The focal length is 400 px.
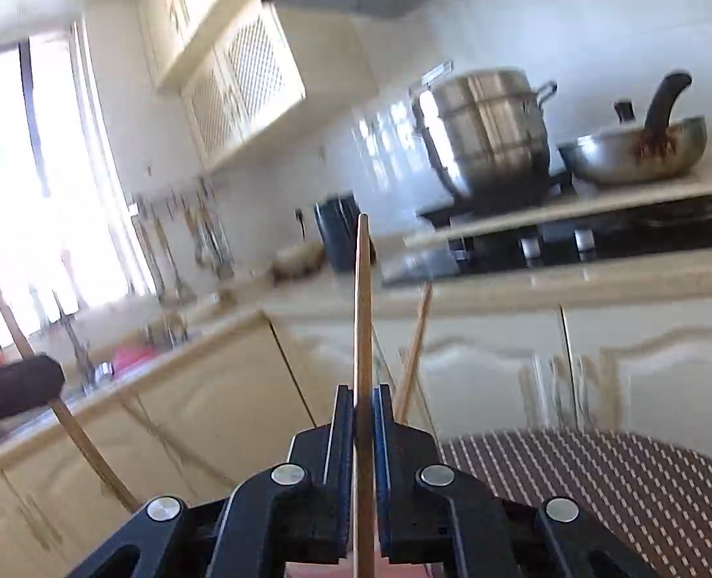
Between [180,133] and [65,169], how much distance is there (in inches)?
20.82

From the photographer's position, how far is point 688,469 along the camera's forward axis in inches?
8.86

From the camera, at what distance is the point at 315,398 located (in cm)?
113.6

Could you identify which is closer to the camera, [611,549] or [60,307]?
[611,549]

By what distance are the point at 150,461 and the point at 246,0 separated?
4.594 feet

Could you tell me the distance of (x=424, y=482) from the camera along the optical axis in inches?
3.00

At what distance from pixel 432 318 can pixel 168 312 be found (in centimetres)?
112.2

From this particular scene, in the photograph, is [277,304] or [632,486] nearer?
[632,486]

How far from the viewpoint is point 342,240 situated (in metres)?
1.186

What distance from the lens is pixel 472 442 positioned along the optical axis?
404 millimetres

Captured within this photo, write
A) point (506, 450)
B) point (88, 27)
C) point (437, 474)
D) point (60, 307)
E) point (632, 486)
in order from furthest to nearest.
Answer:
point (88, 27) → point (60, 307) → point (506, 450) → point (632, 486) → point (437, 474)

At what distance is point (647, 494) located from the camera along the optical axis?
0.229 m

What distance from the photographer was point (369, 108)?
1.316 metres

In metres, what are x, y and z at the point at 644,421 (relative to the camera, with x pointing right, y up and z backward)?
(0.448, -0.204, -0.481)

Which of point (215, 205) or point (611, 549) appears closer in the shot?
point (611, 549)

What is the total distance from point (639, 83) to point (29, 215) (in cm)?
204.2

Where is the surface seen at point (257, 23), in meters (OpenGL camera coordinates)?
(-0.321, 0.854, -1.062)

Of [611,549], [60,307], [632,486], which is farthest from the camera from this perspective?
[60,307]

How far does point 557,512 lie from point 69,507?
41.91 inches

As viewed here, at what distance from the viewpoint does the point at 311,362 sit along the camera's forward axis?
1.060 metres

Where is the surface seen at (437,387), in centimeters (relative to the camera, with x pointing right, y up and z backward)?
(16.1, -19.6, -77.3)

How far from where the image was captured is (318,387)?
1.097 m

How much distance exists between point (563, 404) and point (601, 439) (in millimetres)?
287
